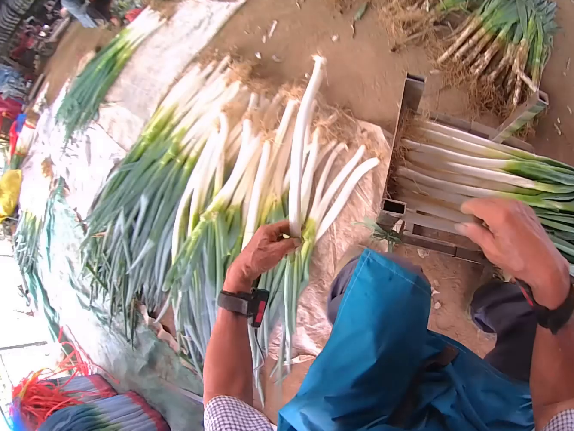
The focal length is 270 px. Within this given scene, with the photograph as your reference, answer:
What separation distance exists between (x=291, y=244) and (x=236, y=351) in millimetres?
204

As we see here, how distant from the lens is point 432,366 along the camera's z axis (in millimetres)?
366

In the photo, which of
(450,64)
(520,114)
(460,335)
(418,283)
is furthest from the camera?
(450,64)

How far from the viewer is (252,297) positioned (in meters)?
0.45

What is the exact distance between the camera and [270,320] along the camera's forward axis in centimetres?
73.2

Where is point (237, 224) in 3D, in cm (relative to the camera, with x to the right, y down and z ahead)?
(-13.9, 2.4, 73.2)

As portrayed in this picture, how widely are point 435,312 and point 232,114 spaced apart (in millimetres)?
894

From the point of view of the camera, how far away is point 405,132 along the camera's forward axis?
0.49m

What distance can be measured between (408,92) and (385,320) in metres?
0.48

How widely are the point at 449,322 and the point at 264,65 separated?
1154mm

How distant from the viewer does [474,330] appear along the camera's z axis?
605mm

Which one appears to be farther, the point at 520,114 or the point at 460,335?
the point at 460,335

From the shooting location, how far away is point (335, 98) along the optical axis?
0.82 meters

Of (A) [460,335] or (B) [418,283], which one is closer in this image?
(B) [418,283]

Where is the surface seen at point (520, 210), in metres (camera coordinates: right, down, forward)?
(0.243, -0.010, 0.198)

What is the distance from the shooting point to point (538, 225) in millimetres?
186

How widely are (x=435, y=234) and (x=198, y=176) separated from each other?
71.6 cm

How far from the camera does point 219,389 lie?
322mm

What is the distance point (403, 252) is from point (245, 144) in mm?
561

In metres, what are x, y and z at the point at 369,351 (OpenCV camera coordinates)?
(0.099, 0.171, 0.289)

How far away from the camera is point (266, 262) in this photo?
0.43 metres

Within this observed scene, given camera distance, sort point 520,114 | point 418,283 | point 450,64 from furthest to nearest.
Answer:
1. point 450,64
2. point 520,114
3. point 418,283
